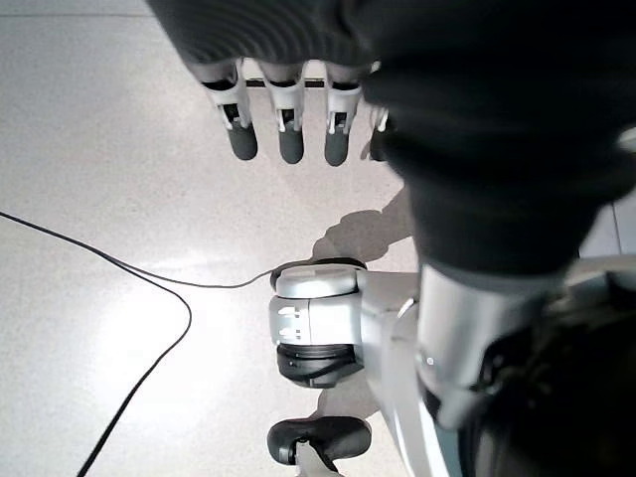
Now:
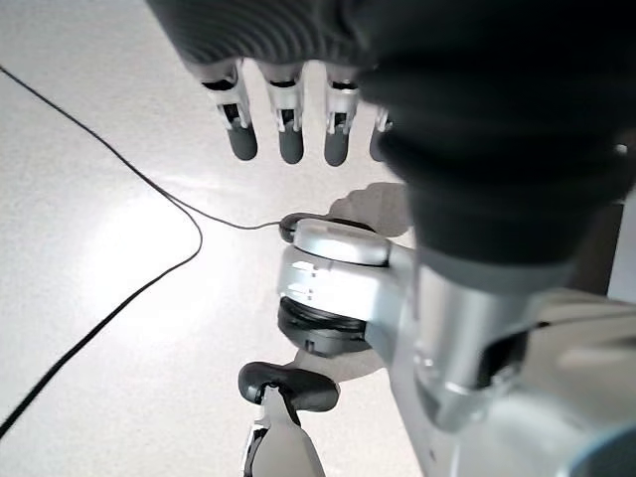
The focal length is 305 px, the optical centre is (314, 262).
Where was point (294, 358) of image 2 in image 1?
[317, 406]
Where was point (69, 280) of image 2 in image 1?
[80, 389]
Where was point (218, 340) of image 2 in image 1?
[238, 409]
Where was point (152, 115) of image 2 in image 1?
[131, 213]
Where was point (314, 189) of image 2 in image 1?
[294, 238]
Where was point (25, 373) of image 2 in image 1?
out of view
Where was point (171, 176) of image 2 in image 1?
[159, 262]
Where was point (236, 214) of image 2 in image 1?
[227, 278]
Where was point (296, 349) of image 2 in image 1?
[316, 396]
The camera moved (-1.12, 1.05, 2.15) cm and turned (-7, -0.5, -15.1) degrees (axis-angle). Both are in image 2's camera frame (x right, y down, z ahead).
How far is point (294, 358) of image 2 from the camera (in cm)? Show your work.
In image 1: (317, 406)
Lens distortion: small
With the camera's turn undone = (317, 406) rotated by (7, 0.5, 15.1) degrees = (288, 359)
Parallax in x = 288 - 294 = -6 px, too small to triangulate
Depth by eye ~ 61.5 cm
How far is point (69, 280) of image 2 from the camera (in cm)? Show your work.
In image 1: (80, 389)
Lens distortion: small
With the camera's turn undone = (80, 389) rotated by (7, 0.5, 15.1) degrees = (72, 285)
Parallax in y = 285 - 280 = 5 px, too small to triangulate
Depth by eye ~ 55.2 cm
